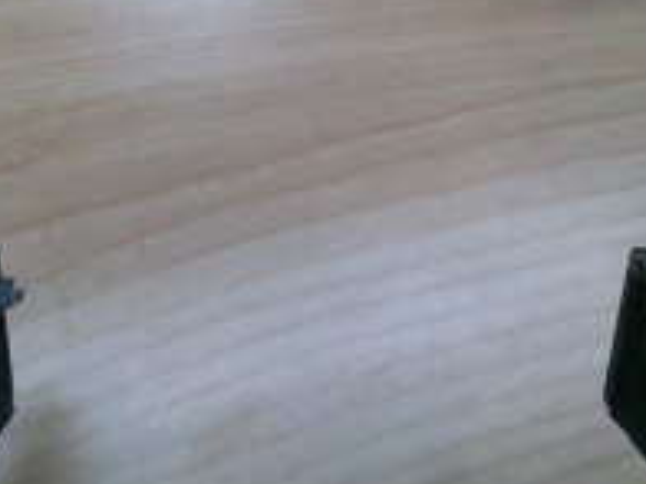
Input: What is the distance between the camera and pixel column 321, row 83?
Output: approx. 15.5 centimeters
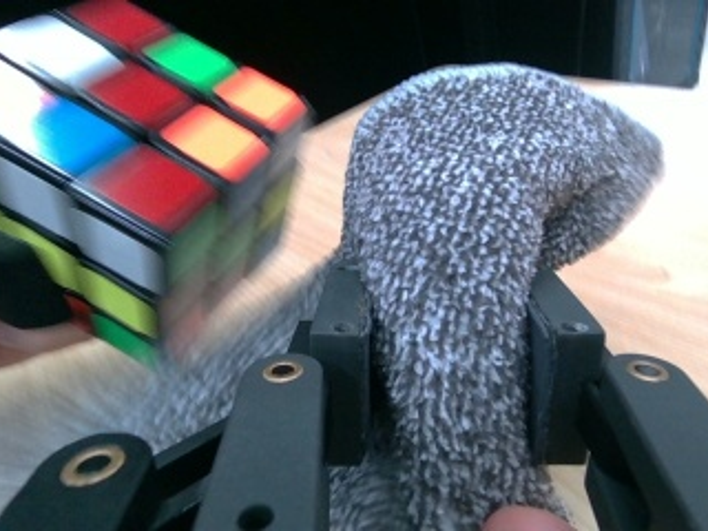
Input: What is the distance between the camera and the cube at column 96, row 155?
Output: approx. 9.4 centimeters
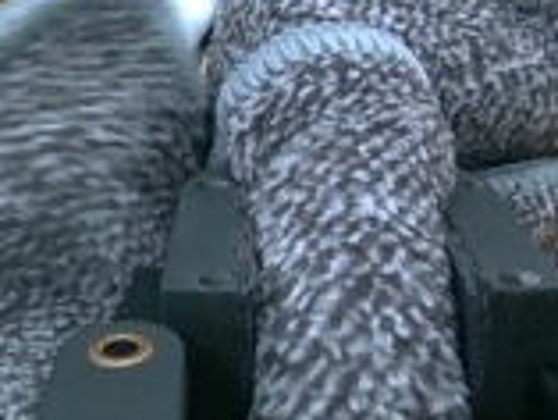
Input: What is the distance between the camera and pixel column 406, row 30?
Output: approx. 12.0 centimeters
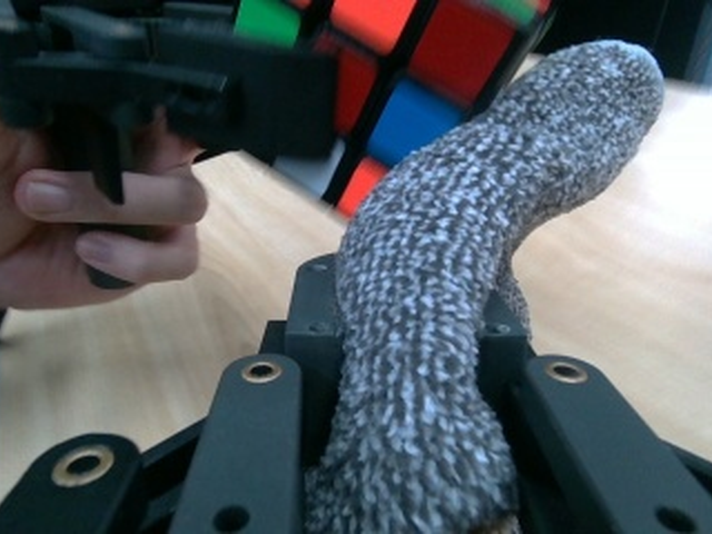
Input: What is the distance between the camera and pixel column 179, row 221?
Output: approx. 18.2 centimeters
